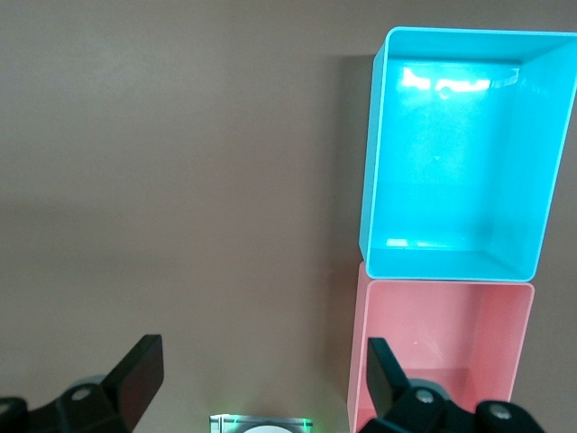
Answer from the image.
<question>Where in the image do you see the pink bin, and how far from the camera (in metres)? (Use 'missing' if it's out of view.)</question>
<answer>x=504, y=352, 0.538 m</answer>
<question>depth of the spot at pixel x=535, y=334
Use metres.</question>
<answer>0.620 m.</answer>
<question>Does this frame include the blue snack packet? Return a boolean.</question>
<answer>False</answer>
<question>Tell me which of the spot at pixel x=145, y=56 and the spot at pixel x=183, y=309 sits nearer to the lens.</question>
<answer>The spot at pixel x=145, y=56.</answer>
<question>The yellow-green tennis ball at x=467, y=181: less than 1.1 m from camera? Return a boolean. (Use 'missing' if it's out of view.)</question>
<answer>missing</answer>
